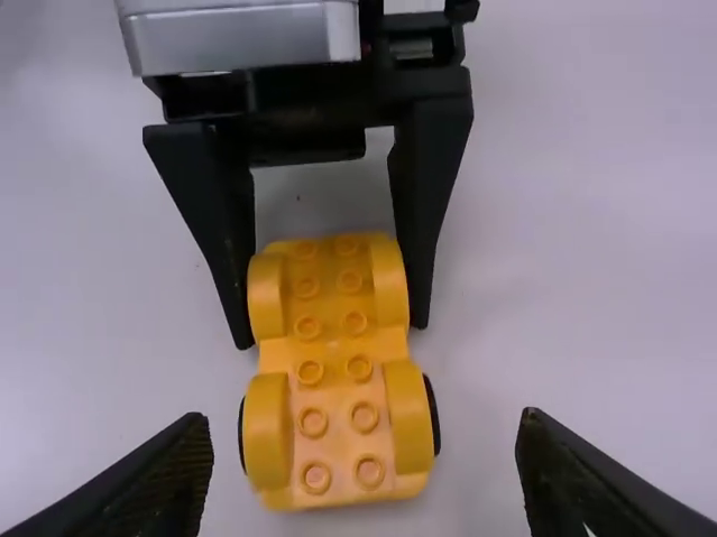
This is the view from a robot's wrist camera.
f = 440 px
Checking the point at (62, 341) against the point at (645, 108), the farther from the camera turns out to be the point at (645, 108).
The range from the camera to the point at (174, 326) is 18.0 cm.
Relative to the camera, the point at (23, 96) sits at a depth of 26.4 cm.
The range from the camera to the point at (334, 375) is 14.1 cm.
